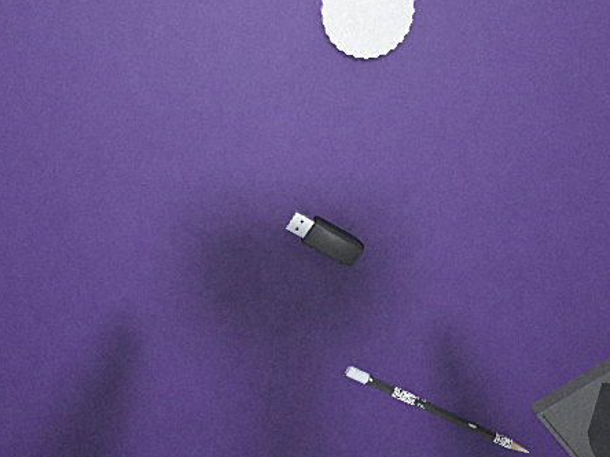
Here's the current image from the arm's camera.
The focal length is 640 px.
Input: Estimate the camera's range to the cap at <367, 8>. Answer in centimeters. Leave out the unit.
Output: 31.5
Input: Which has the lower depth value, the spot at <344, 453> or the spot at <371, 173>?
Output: spot at <371, 173>
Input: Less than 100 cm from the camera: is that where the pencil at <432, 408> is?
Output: Yes
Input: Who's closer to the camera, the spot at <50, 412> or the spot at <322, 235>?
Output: spot at <322, 235>
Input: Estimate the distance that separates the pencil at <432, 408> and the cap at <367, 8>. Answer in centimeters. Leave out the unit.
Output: 25.8
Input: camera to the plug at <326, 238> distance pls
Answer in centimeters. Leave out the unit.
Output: 36.6
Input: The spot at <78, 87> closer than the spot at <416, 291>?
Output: Yes
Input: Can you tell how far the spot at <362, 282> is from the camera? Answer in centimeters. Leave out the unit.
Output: 39.1
